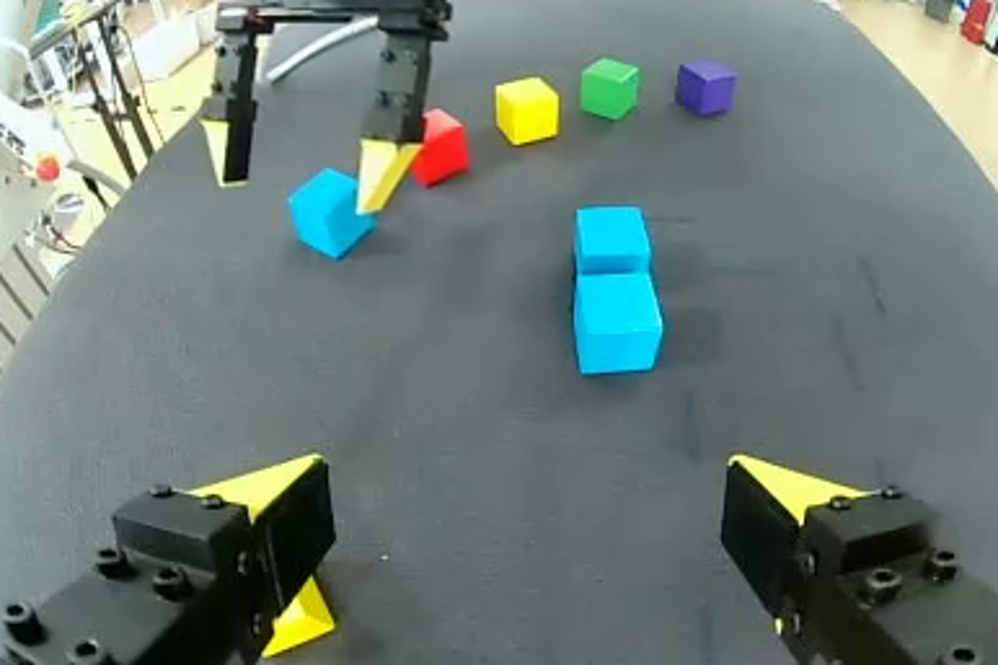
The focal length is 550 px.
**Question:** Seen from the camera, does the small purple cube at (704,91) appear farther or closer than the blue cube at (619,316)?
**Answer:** farther

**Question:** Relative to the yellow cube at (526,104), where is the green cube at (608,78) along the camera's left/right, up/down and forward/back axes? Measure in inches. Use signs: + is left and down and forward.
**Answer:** [-2.1, -1.0, +0.9]

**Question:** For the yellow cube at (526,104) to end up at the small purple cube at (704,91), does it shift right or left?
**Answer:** right

